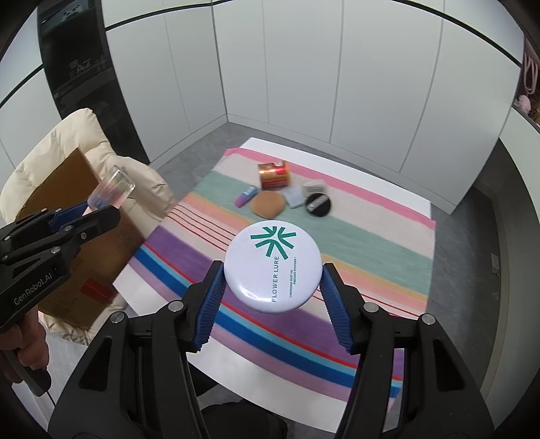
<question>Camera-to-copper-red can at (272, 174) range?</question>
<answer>approximately 42.0 cm</answer>
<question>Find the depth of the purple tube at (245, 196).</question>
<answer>approximately 42.5 cm</answer>
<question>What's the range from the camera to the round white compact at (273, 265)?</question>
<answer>approximately 9.9 cm</answer>
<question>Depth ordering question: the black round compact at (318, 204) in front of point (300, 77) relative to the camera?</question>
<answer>yes</answer>
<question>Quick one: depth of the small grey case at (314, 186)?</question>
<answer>approximately 41.4 cm</answer>
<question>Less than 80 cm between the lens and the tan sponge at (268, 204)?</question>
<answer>yes</answer>
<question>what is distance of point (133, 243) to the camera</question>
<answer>approximately 36.0 cm</answer>
